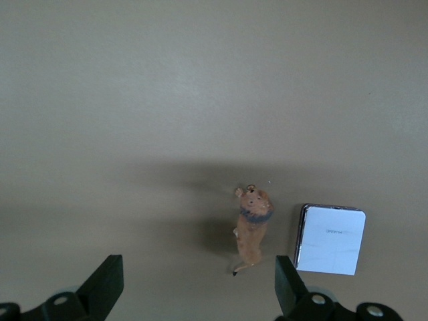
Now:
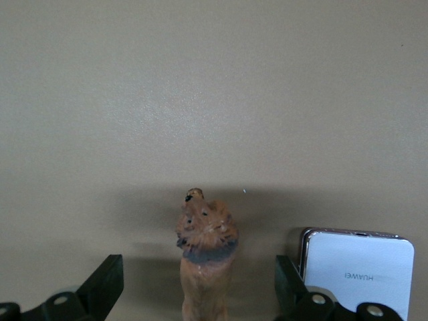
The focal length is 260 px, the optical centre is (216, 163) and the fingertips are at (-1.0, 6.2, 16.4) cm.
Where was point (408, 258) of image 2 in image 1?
[362, 221]
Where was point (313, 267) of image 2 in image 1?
[308, 226]
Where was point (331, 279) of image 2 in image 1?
[318, 233]
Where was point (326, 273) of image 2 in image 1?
[315, 229]
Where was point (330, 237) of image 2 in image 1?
[319, 209]
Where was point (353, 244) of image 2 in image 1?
[332, 213]
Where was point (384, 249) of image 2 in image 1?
[349, 216]
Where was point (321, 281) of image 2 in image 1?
[312, 235]
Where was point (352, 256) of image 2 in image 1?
[330, 220]
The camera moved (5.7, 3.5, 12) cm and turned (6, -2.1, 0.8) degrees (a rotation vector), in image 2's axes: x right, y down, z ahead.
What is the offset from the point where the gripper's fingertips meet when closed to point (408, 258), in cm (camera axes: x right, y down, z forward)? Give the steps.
Same point in image 1: (362, 221)
Lens distortion: small
Corrected for the turn = (362, 221) rotated by (-6, 2.1, -0.8) degrees = (380, 250)
Shift in x = 380 - 408 = -28 px
Pixels from centre = 380 - 216 = 164 px
Depth = (focal length * move right - pixels from centre * move ahead) / shift = (260 * 5.7 - 164 * 12) / (-28) = (1482 - 1968) / (-28) = -486 / (-28) = 17.4 cm
Right of the camera ≈ 13.0 cm
Down from the camera ≈ 6.5 cm
Offset = (right, down, depth) - fingertips = (13.0, 6.5, 17.4) - (-1.0, 6.2, 16.4) = (14.0, 0.3, 1.0) cm
Would closing now pinch that exact spot? no
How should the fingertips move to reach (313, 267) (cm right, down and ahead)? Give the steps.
Same point in image 1: (308, 226)
Lens distortion: small, but the parallax is too slight for a reliable depth
Estimated depth ≈ 18.5 cm
Right of the camera = (x - centre x) * depth / focal length = (313 - 216) * 18.5 / 260 = 6.9 cm
Down from the camera = (y - centre y) * depth / focal length = (267 - 163) * 18.5 / 260 = 7.4 cm
Offset = (right, down, depth) - fingertips = (6.9, 7.4, 18.5) - (-1.0, 6.2, 16.4) = (7.9, 1.2, 2.1) cm
Would closing now pinch that exact spot? no
